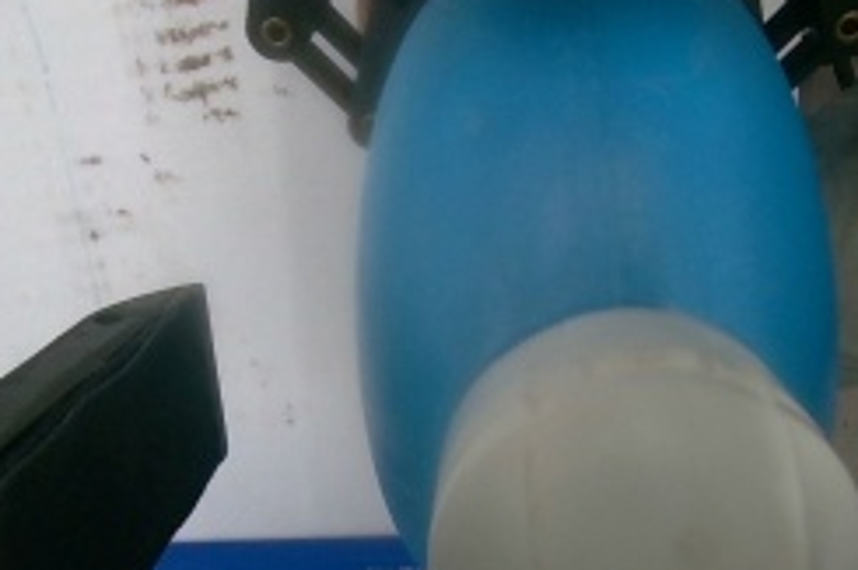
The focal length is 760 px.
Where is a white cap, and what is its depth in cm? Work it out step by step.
Location: (649, 529)
Opposite edges: (439, 494), (856, 494)
Span in the image = 856 - 439 = 417 px
Real span ≈ 2.5 cm
Distance from the camera = focal length × real span / span in the image = 760 × 2.5 / 417 = 4.6 cm
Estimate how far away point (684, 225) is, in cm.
5.9
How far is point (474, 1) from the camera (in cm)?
8.2
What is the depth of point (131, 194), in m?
0.315
